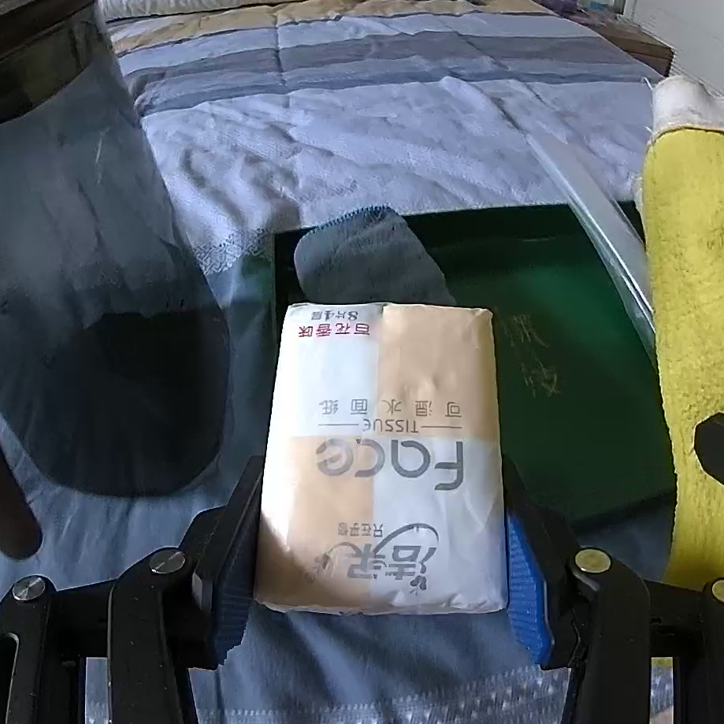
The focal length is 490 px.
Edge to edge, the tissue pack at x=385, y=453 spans 5 cm.
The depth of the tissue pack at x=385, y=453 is 9 cm.
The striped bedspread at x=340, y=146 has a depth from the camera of 44 cm.
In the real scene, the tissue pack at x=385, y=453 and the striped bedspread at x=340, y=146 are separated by 41 cm, point to point.
